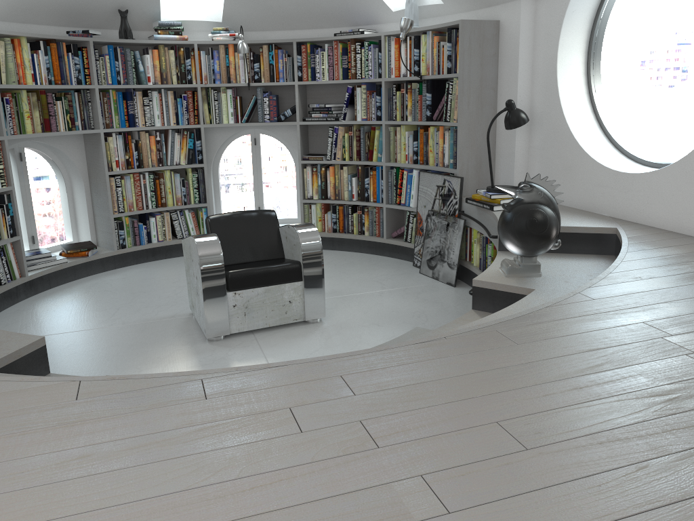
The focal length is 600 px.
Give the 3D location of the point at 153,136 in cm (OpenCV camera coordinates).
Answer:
(-183, -100, 567)

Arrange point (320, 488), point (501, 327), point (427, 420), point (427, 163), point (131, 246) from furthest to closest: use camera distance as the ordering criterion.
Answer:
point (131, 246)
point (427, 163)
point (501, 327)
point (427, 420)
point (320, 488)

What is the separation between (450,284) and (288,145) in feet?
8.33

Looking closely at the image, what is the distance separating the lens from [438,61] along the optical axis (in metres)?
4.92

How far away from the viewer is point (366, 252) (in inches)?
233

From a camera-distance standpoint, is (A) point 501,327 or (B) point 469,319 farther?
(B) point 469,319

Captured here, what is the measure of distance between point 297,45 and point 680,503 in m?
5.24

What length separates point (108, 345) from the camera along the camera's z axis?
3.83 meters

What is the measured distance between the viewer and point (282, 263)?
399 centimetres

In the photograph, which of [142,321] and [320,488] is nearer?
[320,488]

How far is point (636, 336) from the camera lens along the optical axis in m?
2.02

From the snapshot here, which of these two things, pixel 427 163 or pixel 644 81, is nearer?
pixel 427 163

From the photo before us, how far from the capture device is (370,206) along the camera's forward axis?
19.5ft

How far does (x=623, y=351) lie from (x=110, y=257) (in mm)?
4762

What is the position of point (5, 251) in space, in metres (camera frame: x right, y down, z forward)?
(-2.63, 0.07, 4.61)

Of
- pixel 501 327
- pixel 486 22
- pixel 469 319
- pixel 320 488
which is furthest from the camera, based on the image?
pixel 486 22

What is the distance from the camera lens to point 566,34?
4256mm

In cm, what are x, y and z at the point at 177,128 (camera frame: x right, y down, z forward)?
(-162, -109, 573)

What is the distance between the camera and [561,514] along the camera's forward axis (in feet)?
3.85

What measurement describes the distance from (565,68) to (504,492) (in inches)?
148

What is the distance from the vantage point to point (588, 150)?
4.12m

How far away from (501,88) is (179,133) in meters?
3.07

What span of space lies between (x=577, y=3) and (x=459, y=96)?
3.41ft
